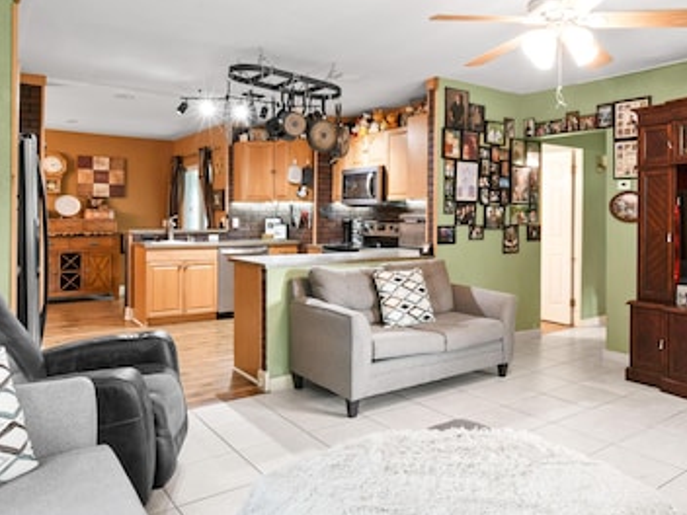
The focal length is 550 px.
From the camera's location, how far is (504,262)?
5.64 metres

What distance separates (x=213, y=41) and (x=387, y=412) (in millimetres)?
2944

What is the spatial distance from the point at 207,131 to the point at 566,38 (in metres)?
6.92

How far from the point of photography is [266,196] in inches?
307

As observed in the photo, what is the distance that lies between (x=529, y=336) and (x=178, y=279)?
160 inches

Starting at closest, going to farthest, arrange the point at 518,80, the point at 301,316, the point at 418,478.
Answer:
the point at 418,478 → the point at 301,316 → the point at 518,80

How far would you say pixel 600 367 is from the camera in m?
4.59

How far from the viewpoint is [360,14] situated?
3477 mm

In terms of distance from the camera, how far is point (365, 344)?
366cm

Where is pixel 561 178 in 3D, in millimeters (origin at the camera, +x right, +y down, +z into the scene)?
(2692, -976, 6459)

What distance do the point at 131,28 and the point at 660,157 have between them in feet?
12.9

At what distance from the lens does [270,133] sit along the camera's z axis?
487 centimetres

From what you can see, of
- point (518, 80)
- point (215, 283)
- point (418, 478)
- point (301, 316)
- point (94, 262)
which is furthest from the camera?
point (94, 262)

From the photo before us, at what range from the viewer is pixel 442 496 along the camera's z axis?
66.4 inches

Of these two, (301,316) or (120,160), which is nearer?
(301,316)

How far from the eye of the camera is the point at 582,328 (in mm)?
6256

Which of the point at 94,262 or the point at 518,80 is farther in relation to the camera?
the point at 94,262

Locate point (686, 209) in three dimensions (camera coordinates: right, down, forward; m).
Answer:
(2.58, -0.36, 3.84)

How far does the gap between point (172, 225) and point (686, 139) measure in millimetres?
7704

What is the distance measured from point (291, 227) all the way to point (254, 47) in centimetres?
396

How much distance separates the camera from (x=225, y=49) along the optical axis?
173 inches

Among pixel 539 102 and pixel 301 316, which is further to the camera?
pixel 539 102

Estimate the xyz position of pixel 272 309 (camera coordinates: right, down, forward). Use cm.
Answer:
(-50, 37, 427)
